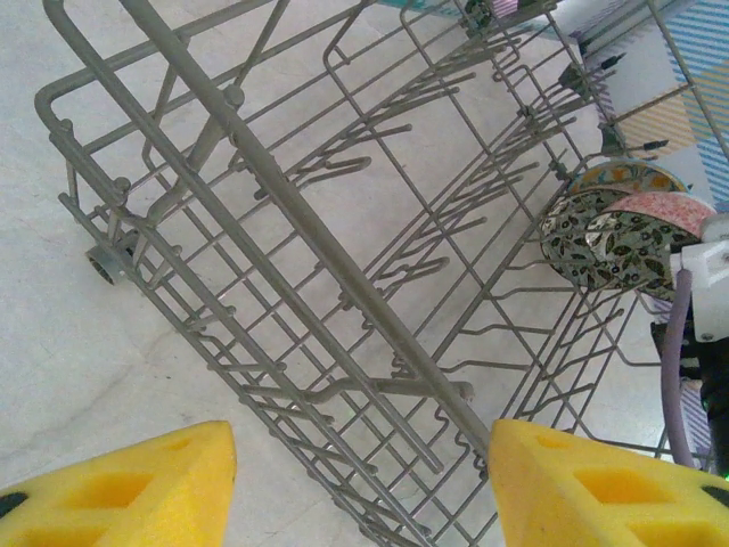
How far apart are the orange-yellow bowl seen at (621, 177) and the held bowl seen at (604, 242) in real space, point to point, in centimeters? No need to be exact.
8 centimeters.
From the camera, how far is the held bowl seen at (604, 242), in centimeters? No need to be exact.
43 centimeters.
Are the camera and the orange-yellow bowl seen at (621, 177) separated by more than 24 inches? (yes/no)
No.
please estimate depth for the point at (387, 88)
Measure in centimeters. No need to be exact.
44 centimeters.
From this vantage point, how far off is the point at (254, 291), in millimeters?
331 millimeters.
